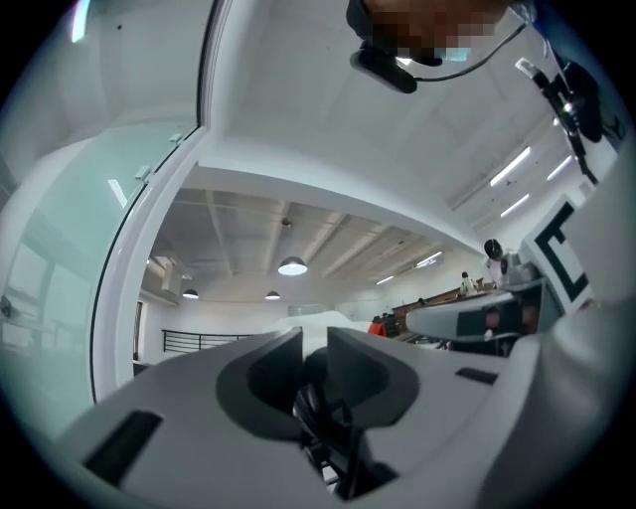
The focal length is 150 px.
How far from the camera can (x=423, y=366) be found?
0.163 feet

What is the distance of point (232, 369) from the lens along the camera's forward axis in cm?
5.4
